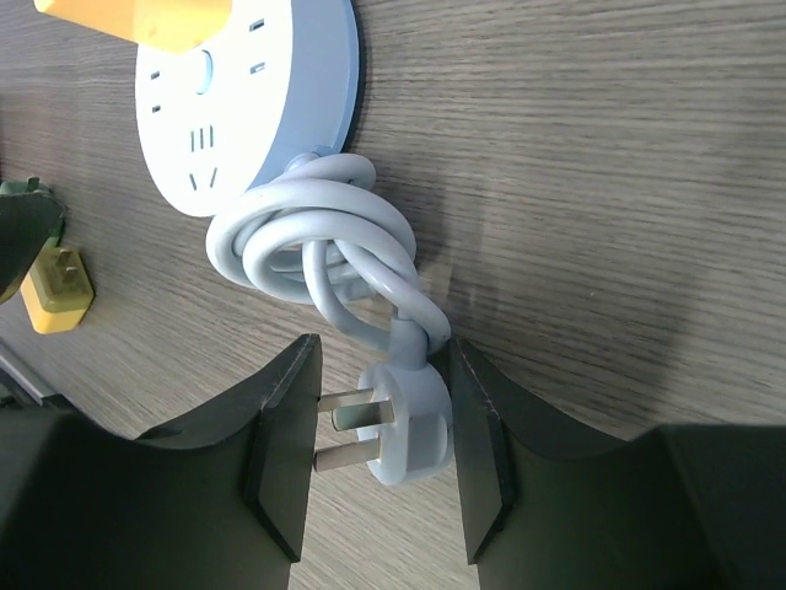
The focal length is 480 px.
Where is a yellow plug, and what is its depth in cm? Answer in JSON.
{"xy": [55, 288], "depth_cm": 29.5}
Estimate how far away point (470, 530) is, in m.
0.113
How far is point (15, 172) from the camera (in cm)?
36.9
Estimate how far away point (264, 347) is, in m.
0.211
